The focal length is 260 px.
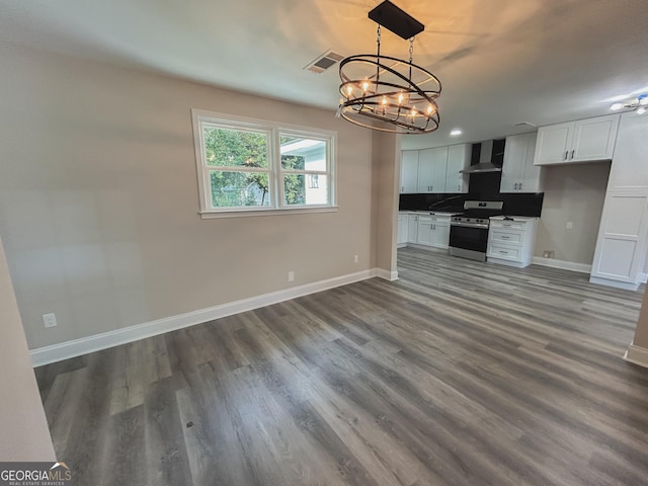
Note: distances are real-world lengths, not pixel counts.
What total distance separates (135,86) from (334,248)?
295 centimetres

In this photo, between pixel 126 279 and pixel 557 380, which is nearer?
pixel 557 380

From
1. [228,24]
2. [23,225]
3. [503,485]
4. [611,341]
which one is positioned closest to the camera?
[503,485]

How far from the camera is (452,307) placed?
3.27m

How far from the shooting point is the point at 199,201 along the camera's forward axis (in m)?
2.81

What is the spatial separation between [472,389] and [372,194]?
306 cm

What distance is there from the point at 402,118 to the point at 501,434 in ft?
11.9

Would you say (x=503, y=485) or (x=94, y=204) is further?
(x=94, y=204)

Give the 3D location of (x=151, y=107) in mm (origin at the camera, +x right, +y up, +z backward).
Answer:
(-1667, 1305, -2471)

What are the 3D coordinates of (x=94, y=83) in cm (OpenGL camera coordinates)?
(-200, 139, -223)

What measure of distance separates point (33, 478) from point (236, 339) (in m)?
1.73

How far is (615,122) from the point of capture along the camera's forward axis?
369cm

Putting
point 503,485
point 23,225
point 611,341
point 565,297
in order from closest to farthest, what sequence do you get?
point 503,485 → point 23,225 → point 611,341 → point 565,297

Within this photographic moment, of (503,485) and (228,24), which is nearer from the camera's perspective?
(503,485)

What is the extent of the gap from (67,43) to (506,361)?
4.37 metres

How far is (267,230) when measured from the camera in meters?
3.31

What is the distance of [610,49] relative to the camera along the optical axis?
202 centimetres

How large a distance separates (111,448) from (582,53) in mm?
4358

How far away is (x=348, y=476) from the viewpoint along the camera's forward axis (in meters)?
1.34

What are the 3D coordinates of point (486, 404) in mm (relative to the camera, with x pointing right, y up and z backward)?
(1132, -1125, -1783)

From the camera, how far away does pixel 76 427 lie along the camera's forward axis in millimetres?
1635

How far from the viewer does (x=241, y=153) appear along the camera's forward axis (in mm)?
3078

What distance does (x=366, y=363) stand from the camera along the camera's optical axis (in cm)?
223
